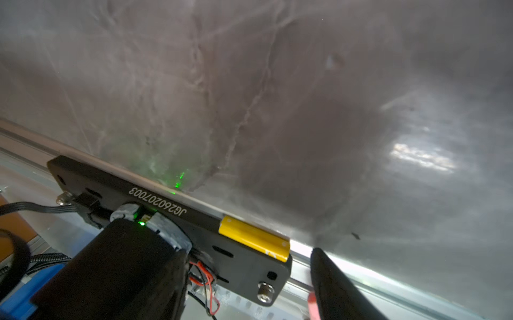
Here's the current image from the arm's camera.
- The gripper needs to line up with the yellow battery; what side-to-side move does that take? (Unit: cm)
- right 0.4 centimeters
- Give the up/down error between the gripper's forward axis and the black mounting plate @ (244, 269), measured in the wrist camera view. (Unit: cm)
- down 3.9 centimeters
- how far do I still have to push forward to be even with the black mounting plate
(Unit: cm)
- around 2.1 centimeters
